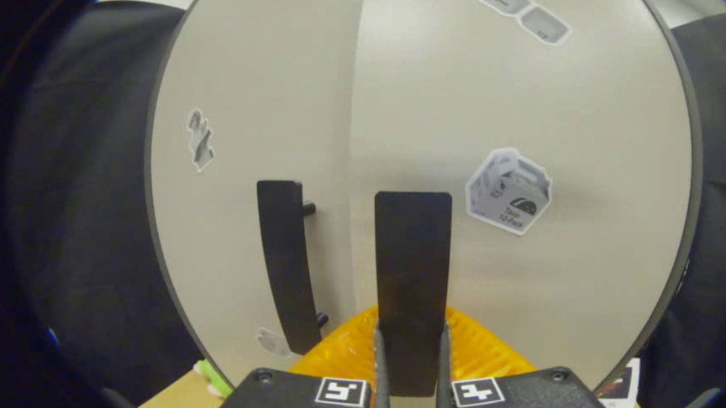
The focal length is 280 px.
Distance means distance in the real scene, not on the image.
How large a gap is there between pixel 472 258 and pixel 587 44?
0.170m

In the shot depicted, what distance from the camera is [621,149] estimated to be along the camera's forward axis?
0.324ft

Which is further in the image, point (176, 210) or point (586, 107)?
point (176, 210)

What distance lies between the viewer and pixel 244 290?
0.209 metres

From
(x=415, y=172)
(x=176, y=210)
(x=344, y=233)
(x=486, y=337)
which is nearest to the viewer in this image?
(x=486, y=337)

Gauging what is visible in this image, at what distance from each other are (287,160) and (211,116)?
0.092 metres

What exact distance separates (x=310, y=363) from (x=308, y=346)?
8.6 centimetres

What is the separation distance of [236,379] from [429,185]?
0.399m

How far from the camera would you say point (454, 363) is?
0.078 meters

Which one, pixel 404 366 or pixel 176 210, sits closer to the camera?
pixel 404 366

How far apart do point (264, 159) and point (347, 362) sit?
15.0cm

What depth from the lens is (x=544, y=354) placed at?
0.135m

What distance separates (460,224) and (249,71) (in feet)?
0.638

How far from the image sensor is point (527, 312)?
13.4cm

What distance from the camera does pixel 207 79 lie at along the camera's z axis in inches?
7.27

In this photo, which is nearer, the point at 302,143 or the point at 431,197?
the point at 431,197

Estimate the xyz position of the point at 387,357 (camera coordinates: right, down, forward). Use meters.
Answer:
(0.009, 0.086, 0.113)

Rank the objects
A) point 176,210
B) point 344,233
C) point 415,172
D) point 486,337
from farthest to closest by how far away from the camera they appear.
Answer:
point 176,210 → point 344,233 → point 415,172 → point 486,337

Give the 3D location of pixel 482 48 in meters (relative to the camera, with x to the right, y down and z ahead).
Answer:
(0.061, -0.098, 0.114)

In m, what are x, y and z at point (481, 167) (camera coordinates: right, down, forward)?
(0.061, -0.022, 0.127)

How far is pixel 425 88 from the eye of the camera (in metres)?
0.128

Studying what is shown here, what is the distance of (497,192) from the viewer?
0.127 metres

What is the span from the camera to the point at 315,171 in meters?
0.168
